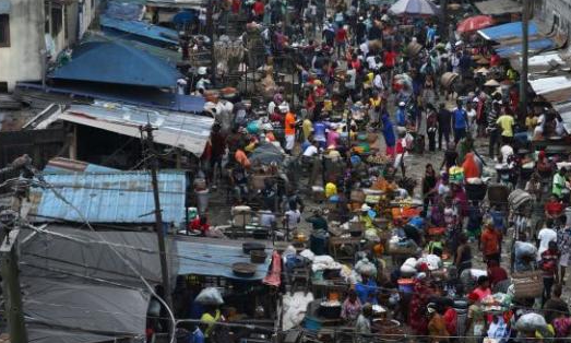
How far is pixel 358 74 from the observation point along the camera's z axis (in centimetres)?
4630

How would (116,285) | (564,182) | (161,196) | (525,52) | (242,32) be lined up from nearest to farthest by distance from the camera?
(116,285)
(161,196)
(564,182)
(525,52)
(242,32)

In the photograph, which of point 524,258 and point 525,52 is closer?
point 524,258

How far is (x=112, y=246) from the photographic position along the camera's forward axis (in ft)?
79.8

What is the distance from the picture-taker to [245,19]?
181ft

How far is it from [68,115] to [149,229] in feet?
20.9

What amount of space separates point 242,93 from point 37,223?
737 inches

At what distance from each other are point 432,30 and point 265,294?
2857 cm

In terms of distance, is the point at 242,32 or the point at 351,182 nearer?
the point at 351,182

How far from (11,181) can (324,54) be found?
35001mm

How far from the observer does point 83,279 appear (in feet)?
76.3

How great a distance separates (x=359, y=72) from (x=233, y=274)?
21597mm

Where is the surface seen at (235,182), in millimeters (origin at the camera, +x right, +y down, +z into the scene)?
(-989, 226, 34440)

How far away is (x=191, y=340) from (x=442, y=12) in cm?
3167

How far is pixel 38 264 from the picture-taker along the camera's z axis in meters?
23.5

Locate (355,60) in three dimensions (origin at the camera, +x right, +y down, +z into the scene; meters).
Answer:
(1.93, -3.06, 48.16)

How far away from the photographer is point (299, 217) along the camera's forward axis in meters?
33.0

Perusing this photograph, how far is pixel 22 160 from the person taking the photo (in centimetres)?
1571

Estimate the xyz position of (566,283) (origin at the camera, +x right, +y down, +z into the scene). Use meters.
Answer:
(4.74, 1.89, 29.31)

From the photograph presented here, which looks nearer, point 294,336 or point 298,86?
point 294,336

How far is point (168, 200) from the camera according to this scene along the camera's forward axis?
27382mm

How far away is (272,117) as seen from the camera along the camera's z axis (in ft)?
132

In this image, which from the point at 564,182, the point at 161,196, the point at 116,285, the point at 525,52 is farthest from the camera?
the point at 525,52
